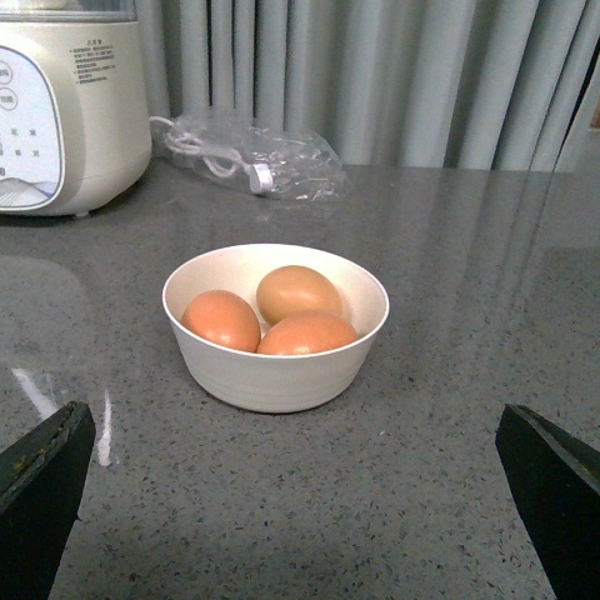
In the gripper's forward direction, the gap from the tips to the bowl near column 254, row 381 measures 10.7 cm.
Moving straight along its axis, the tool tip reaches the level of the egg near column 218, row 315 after 14.4 cm.
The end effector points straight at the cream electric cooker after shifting 19.1 cm left and 1.2 cm up.
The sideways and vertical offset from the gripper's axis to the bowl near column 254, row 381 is 0.4 cm left and 7.6 cm down.
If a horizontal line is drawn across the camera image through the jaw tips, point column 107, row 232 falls above it.
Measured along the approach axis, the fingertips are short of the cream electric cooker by 33.9 cm.
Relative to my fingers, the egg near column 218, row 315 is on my left.
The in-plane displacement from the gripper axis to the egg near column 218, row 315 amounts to 2.3 cm left and 6.3 cm down.
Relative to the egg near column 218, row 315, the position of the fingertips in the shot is lower.
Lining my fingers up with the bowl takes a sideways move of 0.4 cm left.
